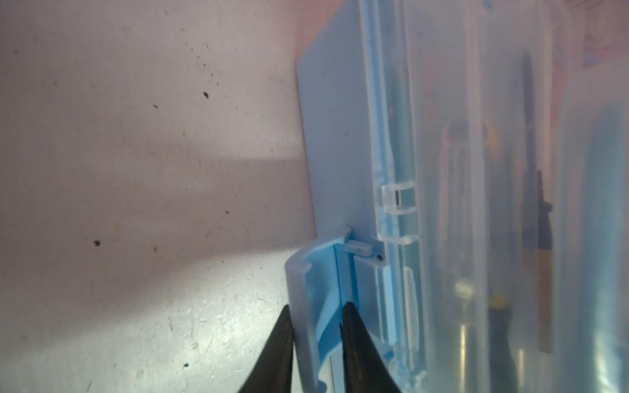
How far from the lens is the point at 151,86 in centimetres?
10.2

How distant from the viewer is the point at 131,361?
0.10 metres

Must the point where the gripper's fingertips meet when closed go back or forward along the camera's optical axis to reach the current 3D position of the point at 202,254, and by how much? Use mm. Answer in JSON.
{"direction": "forward", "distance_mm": 23}

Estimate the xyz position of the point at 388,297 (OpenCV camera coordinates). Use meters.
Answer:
(0.029, 0.039, 0.088)

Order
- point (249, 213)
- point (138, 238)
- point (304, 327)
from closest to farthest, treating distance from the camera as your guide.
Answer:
point (304, 327), point (138, 238), point (249, 213)

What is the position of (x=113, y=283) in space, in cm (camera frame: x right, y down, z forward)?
(-9.1, 3.8, 9.8)

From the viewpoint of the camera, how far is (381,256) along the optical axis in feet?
0.30

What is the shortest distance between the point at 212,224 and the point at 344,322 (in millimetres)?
81

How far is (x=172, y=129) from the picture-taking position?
10.7cm

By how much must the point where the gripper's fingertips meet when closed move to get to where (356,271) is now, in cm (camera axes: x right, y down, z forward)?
(1.8, -1.9, 0.3)

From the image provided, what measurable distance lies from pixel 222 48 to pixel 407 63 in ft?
0.32

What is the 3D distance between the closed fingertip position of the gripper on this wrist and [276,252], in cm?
5.3

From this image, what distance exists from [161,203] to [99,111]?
4.3 cm

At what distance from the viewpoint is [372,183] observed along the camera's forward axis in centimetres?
8.4

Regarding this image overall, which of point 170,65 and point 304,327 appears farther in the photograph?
point 170,65

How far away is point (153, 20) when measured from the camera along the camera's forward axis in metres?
0.10

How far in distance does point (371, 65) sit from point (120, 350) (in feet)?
0.52

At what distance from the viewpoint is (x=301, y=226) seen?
14.7 centimetres

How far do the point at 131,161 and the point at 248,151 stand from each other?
0.174ft

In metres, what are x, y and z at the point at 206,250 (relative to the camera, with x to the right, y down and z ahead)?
(-0.059, 0.029, 0.118)

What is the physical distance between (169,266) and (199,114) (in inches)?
2.88

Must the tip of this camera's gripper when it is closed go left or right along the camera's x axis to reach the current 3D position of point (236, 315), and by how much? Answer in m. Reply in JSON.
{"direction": "left", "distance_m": 0.046}

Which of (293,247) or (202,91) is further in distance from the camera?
(293,247)

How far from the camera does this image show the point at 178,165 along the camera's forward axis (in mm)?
109

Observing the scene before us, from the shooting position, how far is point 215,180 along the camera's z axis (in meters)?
0.12

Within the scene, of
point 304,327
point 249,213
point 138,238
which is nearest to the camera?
point 304,327

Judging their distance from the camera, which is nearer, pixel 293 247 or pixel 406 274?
pixel 406 274
